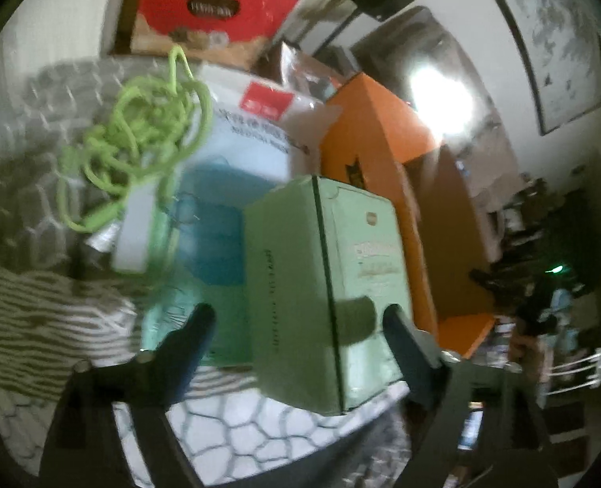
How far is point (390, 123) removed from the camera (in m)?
0.297

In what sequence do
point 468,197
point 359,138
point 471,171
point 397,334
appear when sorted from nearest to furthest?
point 397,334 → point 359,138 → point 468,197 → point 471,171

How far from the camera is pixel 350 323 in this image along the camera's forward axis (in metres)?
0.107

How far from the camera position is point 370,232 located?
13.3 centimetres

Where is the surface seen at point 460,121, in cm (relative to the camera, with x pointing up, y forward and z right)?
(58.7, 88.0, 77.3)

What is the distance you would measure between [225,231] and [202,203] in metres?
0.025

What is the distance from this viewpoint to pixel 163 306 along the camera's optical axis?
0.431 ft

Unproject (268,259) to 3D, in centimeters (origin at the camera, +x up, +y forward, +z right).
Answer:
(-0.9, 13.6, -1.8)

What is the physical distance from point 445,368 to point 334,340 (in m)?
0.050

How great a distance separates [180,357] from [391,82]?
930 millimetres

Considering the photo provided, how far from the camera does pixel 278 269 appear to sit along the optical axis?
0.418 feet

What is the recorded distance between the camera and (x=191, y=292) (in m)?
0.142

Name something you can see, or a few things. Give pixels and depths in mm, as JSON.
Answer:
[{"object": "pale green rectangular carton", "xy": [324, 288], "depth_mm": 105}, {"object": "white-and-blue mask packet", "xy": [238, 153], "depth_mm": 181}, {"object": "grey-and-white giraffe-patterned cloth", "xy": [238, 430], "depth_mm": 139}]

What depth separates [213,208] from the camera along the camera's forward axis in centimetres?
16.2

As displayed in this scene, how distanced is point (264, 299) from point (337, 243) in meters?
0.054

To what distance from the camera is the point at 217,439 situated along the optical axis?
0.420ft

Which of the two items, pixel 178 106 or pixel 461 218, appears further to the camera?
pixel 461 218

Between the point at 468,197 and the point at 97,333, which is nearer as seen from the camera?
the point at 97,333
